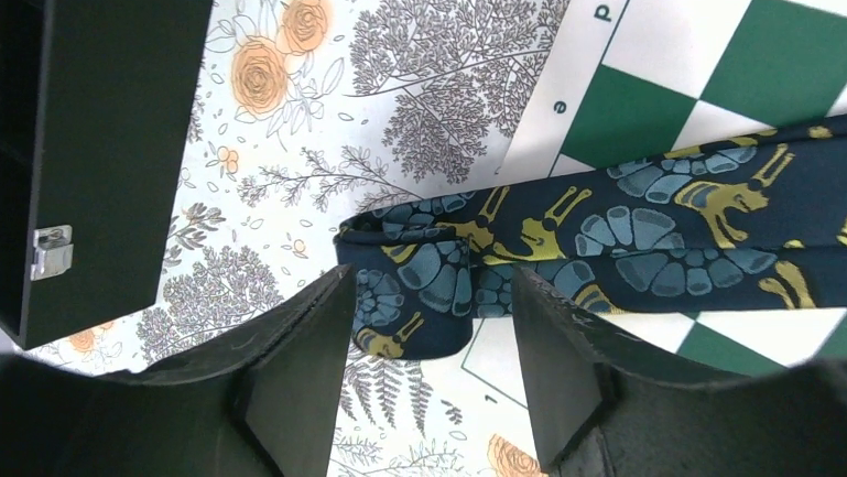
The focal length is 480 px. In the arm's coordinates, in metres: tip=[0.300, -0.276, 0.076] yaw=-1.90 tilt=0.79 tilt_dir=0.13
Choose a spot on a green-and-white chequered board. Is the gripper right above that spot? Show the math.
Green-and-white chequered board: at (720, 42)
Spot straight below the gripper: (462, 255)
Error right in the image ≈ 0.081 m
Error up in the image ≈ 0.076 m
Image right, in the arm's axes = (cos(yaw), sin(yaw)) = (cos(-1.90), sin(-1.90)) = (-0.323, -0.946)
Image up, in the arm's axes = (-sin(yaw), cos(yaw)) = (0.946, -0.323)
Move = error right × image right + error up × image up = 0.081 × (-0.323, -0.946) + 0.076 × (0.946, -0.323) = (0.046, -0.101) m
Target = tip + move = (0.300, -0.276) + (0.046, -0.101) = (0.346, -0.377) m
Distance to move = √(0.046² + (-0.101)²) = 0.111 m
Lined up (within 0.02 m)? 0.111 ≥ 0.02, so no
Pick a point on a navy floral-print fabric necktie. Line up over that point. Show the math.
Navy floral-print fabric necktie: at (747, 223)
Spot straight below the gripper: (462, 255)
Error right in the image ≈ 0.093 m
Error up in the image ≈ 0.016 m
Image right, in the arm's axes = (cos(yaw), sin(yaw)) = (cos(-1.90), sin(-1.90)) = (-0.323, -0.946)
Image up, in the arm's axes = (-sin(yaw), cos(yaw)) = (0.946, -0.323)
Move = error right × image right + error up × image up = 0.093 × (-0.323, -0.946) + 0.016 × (0.946, -0.323) = (-0.015, -0.093) m
Target = tip + move = (0.300, -0.276) + (-0.015, -0.093) = (0.285, -0.369) m
Distance to move = √((-0.015)² + (-0.093)²) = 0.094 m
Lined up before the move (within 0.02 m)? 0.094 ≥ 0.02, so no
